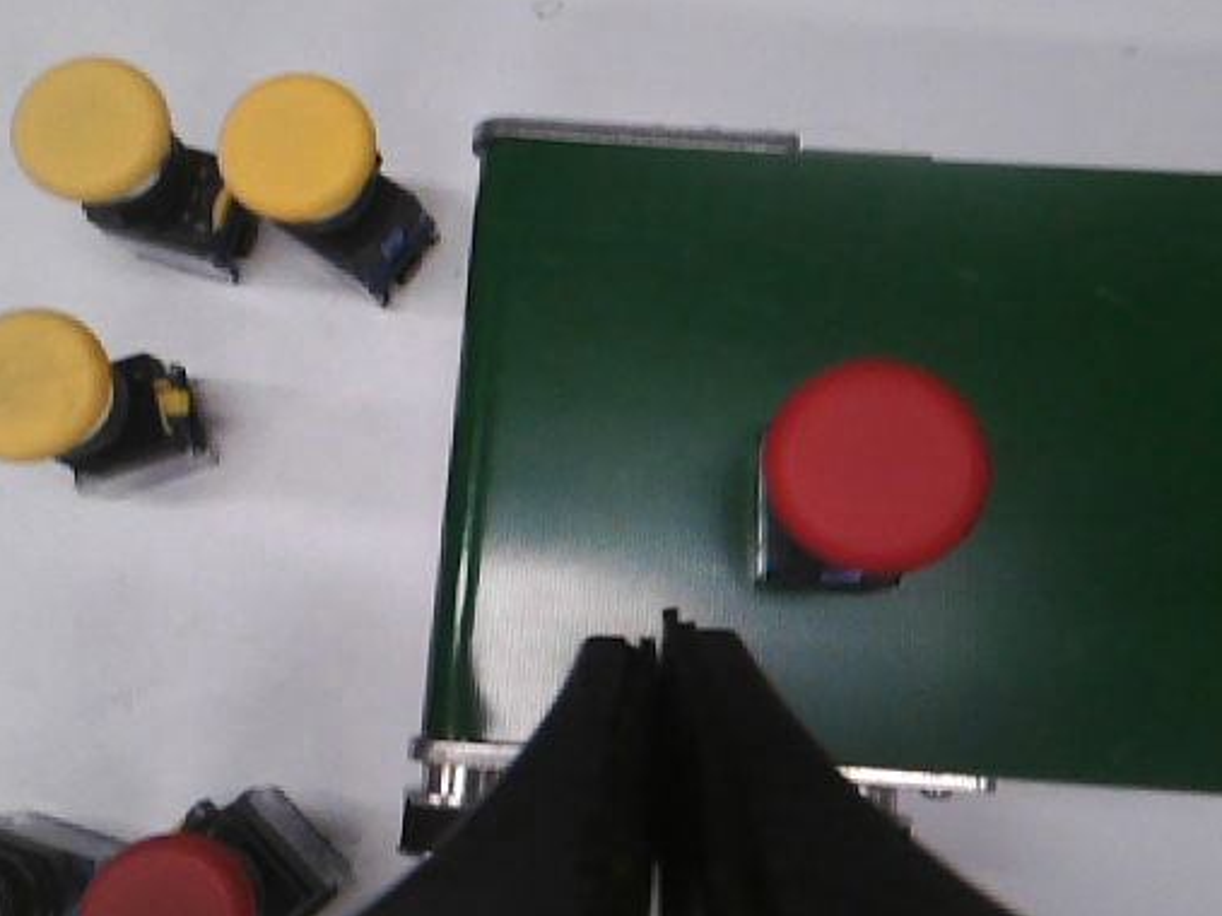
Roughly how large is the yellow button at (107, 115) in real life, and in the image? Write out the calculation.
Actual size ≈ 3.6 cm
Endpoints: (39, 184), (145, 78)
Size in the image = sqrt((145 - 39)^2 + (184 - 78)^2) = 150 px
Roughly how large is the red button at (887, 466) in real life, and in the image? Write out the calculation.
Actual size ≈ 4.1 cm
Endpoints: (762, 466), (989, 466)
Size in the image = 989 - 762 = 227 px
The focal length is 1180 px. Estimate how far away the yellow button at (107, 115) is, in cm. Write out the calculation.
Distance = focal length * actual size / size in the image = 1180 * 3.6 / 150 = 28.3 cm
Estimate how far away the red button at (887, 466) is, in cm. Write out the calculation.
Distance = focal length * actual size / size in the image = 1180 * 4.1 / 227 = 21.3 cm
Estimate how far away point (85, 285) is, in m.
0.360
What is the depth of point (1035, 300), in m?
0.281
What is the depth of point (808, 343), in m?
0.280
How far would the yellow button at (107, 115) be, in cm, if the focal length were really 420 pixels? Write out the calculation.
Distance = focal length * actual size / size in the image = 420 * 3.6 / 150 = 10.1 cm
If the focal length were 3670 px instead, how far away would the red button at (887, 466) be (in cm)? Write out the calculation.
Distance = focal length * actual size / size in the image = 3670 * 4.1 / 227 = 66.3 cm
